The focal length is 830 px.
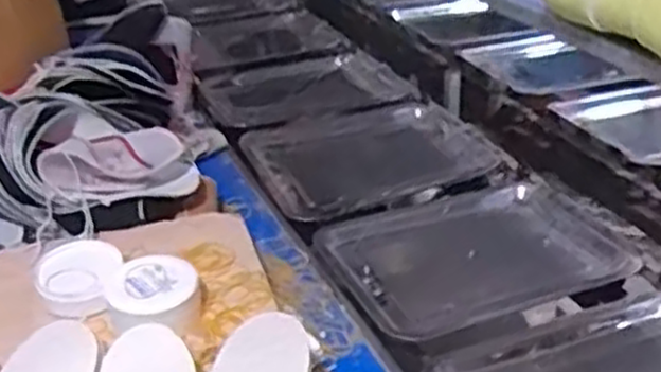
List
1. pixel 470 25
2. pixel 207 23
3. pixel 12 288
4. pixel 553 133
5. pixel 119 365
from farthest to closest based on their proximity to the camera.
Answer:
pixel 207 23 > pixel 470 25 > pixel 553 133 > pixel 12 288 > pixel 119 365

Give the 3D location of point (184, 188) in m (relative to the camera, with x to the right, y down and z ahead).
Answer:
(-0.205, 0.004, 1.165)

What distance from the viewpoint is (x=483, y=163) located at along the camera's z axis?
1.31m

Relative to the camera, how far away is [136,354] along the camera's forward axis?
78.9 cm

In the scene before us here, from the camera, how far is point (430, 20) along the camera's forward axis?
6.294 feet

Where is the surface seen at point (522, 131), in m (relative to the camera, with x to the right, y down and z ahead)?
(0.338, -0.093, 1.493)

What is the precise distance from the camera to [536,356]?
915 mm

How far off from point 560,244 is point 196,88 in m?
0.78

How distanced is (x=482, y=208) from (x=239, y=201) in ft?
1.28

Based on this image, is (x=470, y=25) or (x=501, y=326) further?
(x=470, y=25)

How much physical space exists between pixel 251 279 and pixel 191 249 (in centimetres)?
9.6

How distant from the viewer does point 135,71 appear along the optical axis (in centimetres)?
141.1

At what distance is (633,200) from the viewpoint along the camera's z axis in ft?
4.11

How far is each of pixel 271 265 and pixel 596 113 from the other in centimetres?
71.3

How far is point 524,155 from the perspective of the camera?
1.53 m

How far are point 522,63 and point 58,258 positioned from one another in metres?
1.02

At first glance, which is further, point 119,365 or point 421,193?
point 421,193

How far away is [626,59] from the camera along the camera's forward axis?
0.78 meters

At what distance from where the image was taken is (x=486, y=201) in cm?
121.0

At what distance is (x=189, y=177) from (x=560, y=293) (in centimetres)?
52.8

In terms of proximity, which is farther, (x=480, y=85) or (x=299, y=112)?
(x=299, y=112)

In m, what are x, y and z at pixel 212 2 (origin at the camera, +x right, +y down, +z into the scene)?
(-0.320, -0.489, 2.288)

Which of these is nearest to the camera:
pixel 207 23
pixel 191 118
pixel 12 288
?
pixel 12 288
